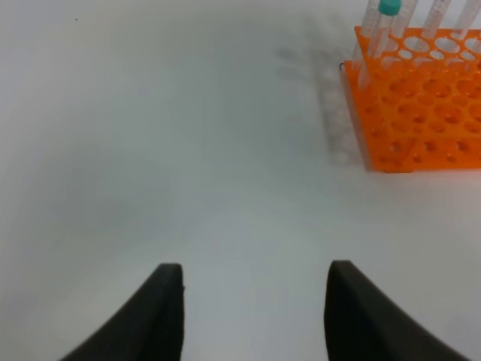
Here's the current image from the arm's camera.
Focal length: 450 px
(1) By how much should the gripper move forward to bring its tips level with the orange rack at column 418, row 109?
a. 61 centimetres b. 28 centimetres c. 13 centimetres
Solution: b.
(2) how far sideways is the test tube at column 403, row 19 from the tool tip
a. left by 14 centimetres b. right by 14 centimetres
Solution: b.
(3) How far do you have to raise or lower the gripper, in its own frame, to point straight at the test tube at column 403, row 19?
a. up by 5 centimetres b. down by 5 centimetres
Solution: a.
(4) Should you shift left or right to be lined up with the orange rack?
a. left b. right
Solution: b.
